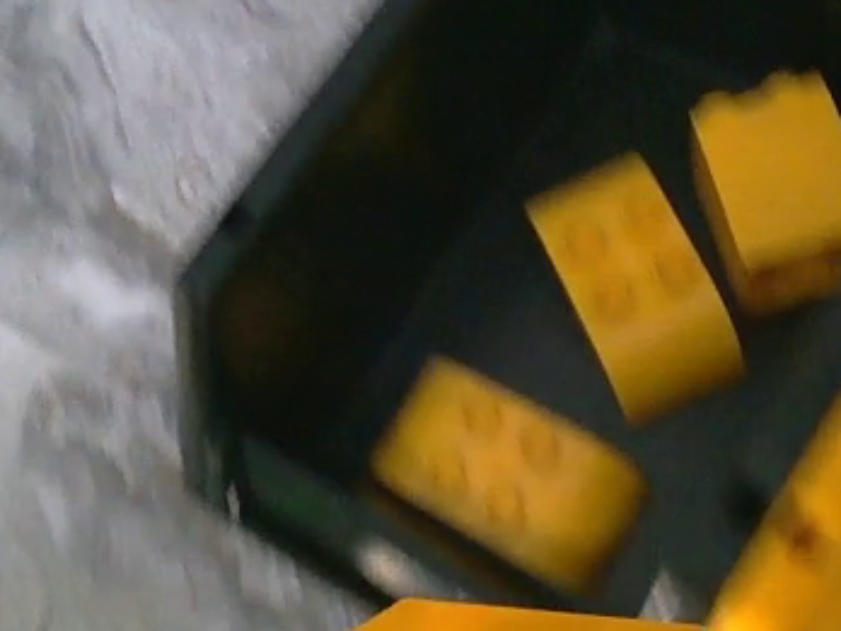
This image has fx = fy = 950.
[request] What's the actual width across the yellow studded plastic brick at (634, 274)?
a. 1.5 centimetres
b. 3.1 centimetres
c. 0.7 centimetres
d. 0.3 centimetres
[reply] b
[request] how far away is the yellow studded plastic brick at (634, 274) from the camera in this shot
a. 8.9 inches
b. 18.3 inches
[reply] a
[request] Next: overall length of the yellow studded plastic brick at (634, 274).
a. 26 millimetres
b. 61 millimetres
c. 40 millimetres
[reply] b
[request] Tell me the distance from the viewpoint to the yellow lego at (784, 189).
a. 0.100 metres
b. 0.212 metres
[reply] b
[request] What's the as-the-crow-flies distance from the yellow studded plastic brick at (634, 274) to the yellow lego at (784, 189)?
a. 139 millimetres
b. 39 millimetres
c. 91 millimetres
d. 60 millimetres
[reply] b
